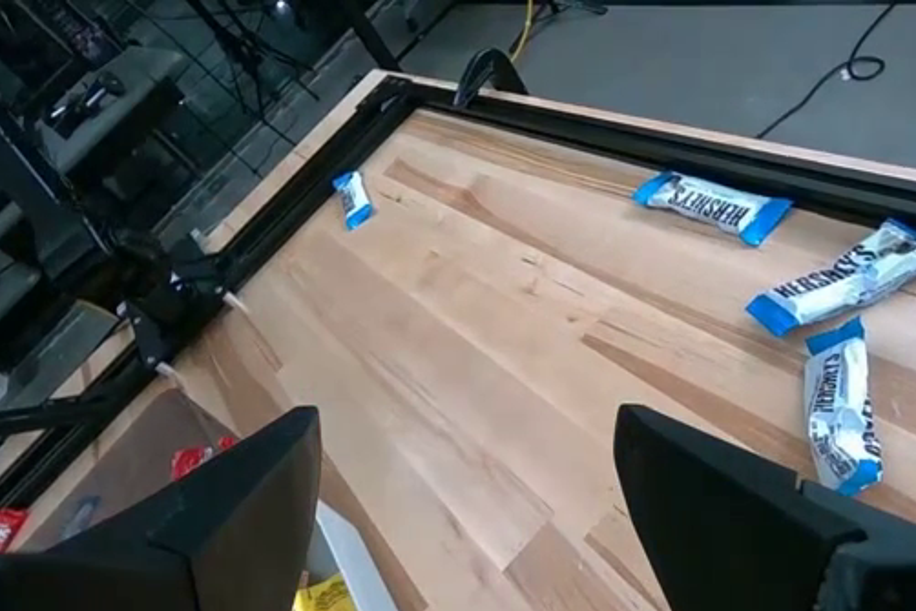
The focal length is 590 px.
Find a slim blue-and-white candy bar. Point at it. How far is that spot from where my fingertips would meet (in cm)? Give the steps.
Where the fingertips would meet: pixel (477, 428), depth ≈ 10.9 cm
Slim blue-and-white candy bar: pixel (743, 212), depth ≈ 35.9 cm
Forward = object depth − fingertip depth = 35.9 − 10.9 = 25.0 cm
Right of the fingertips ≈ 18.7 cm
Down from the fingertips ≈ -8.9 cm
Total distance = √(forward² + right² + down²) = √(25.0² + 18.7² + (-8.9)²) = 32.5 cm
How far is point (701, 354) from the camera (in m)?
0.331
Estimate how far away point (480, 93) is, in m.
0.602
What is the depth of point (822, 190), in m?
0.327
